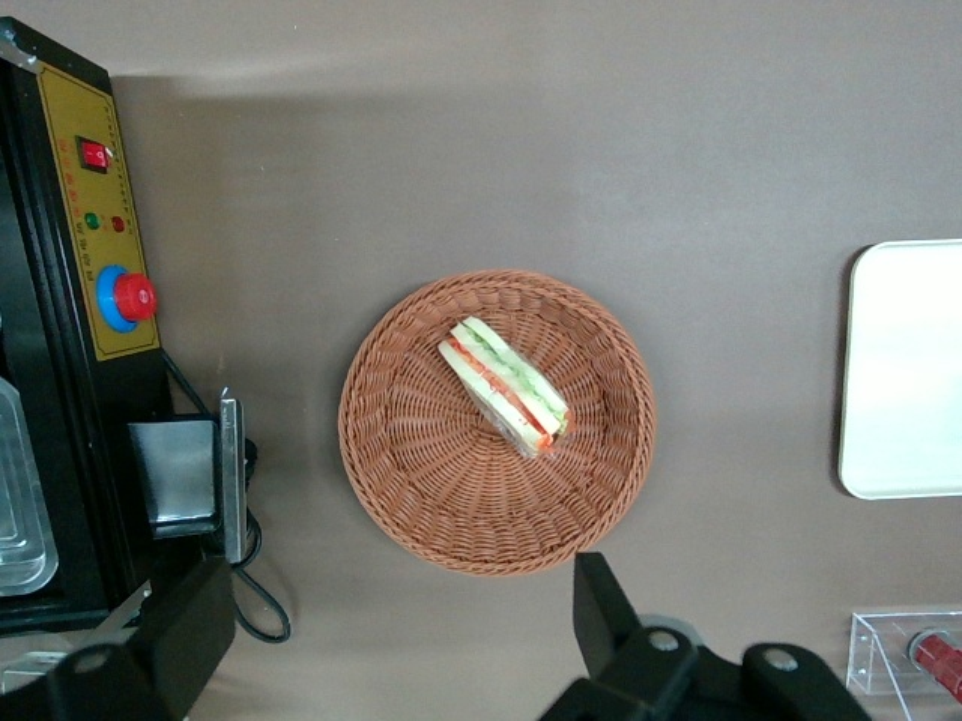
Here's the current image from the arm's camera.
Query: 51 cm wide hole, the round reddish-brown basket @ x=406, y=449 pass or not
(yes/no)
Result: Yes
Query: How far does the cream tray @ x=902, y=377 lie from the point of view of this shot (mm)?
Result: Around 596 mm
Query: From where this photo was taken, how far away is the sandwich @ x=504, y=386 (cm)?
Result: Around 49.7 cm
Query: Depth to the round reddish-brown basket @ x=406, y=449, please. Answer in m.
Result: Around 0.589 m
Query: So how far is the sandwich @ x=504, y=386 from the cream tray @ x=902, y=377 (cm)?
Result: Around 42.5 cm
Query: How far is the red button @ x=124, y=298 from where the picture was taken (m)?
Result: Around 0.488 m
